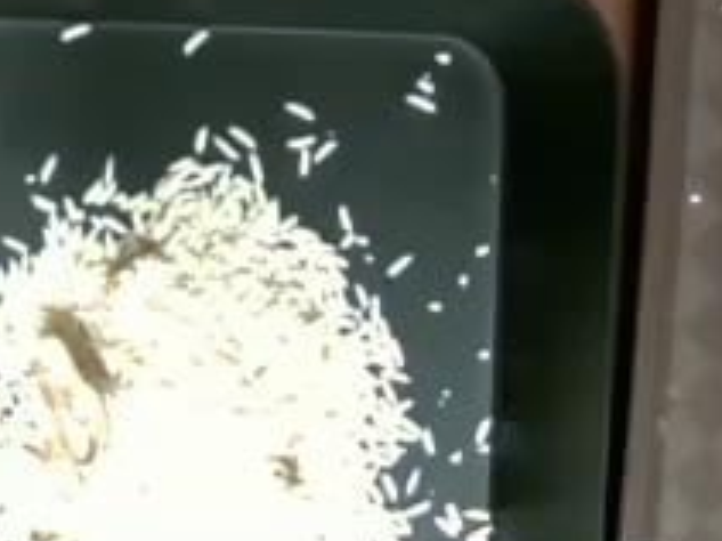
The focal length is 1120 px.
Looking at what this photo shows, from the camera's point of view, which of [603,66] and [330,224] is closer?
[603,66]

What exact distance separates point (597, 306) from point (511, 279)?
0.026 meters

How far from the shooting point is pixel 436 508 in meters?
0.257

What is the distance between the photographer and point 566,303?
0.792ft

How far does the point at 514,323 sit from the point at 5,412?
114 millimetres

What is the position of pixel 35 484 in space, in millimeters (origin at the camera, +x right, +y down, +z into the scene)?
(-71, 47, 238)

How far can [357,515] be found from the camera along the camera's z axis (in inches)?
9.96

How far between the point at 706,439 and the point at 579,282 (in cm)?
5.8

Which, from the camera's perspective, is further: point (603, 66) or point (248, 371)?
point (248, 371)

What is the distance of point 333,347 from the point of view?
248 mm

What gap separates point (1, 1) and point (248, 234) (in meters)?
0.072

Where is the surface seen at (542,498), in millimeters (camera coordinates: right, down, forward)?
(38, 49, 251)

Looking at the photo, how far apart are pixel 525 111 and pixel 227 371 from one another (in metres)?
0.086

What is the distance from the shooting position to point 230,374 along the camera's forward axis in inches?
9.59

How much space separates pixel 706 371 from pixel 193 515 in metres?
0.121

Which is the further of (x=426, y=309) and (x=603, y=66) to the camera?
(x=426, y=309)

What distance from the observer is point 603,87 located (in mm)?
221

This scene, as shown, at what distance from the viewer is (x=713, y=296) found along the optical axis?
0.265 meters

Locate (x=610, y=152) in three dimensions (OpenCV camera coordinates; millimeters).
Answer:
(48, -23, 223)

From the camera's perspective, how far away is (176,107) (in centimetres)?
23.8

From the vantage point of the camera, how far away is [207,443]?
0.244 m
